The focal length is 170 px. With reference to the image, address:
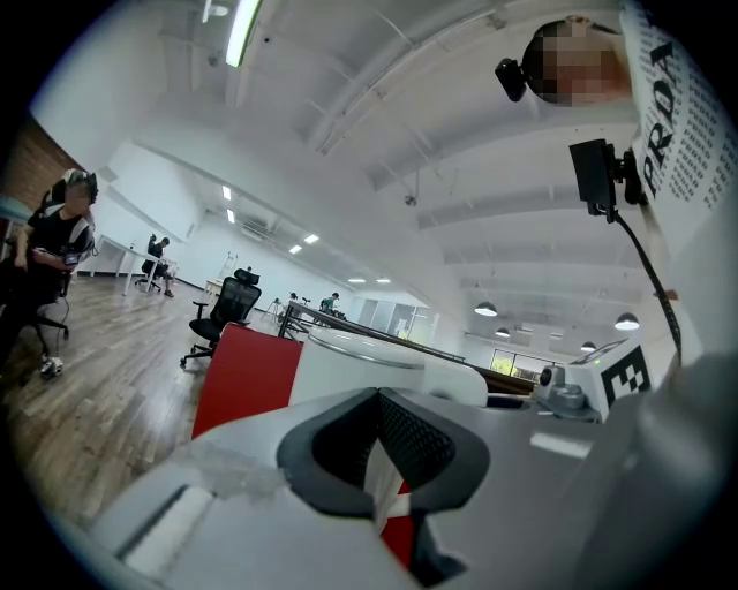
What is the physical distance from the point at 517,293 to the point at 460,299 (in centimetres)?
178.6

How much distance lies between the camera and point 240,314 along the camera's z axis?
1.66m

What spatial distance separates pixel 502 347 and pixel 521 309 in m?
1.39

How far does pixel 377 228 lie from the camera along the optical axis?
3098mm

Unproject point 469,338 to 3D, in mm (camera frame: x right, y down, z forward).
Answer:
(3297, 1304, 5340)

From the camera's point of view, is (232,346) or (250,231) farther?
(250,231)

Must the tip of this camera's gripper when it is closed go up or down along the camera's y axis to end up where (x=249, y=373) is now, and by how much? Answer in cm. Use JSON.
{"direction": "down", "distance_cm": 18.9}

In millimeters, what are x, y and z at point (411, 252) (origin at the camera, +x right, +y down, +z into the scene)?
(863, -1029, 3705)

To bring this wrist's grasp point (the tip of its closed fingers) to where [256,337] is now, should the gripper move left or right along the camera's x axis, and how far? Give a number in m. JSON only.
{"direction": "left", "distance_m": 0.630}

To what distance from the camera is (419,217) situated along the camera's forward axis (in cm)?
344.4

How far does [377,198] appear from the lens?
2978mm

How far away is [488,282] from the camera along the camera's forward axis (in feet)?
14.65

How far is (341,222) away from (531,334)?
236.13 inches

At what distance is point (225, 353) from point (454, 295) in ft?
18.15

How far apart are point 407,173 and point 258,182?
2089mm

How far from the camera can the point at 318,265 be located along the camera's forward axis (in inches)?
230.02

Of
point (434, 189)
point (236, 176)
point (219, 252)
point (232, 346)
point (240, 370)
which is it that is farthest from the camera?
point (219, 252)

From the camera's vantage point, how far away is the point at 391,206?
3199mm

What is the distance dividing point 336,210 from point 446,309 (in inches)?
157.84

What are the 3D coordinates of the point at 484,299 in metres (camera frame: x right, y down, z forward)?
(3.685, -0.019, 5.102)

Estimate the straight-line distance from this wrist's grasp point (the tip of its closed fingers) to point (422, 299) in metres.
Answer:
4.41

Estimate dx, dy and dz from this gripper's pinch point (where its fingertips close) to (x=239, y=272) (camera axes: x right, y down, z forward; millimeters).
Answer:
(-1566, -373, 1637)

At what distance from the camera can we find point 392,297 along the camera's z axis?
219.22 inches

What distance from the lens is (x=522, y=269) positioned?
10.965ft

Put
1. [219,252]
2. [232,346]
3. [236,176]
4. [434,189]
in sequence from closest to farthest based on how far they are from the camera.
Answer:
[232,346], [236,176], [434,189], [219,252]

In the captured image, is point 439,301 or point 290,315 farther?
point 439,301
